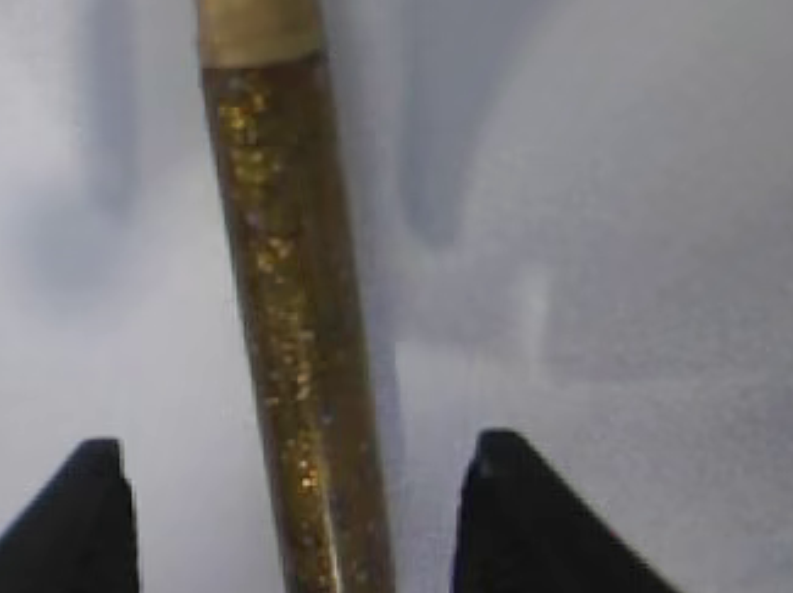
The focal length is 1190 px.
For the fingertips to be even with the gold glitter glue pen seen at (276, 289), the arm must advance 0.9 in.
You point straight at the gold glitter glue pen seen at (276, 289) after moving 0.0 in left and 0.4 in up.
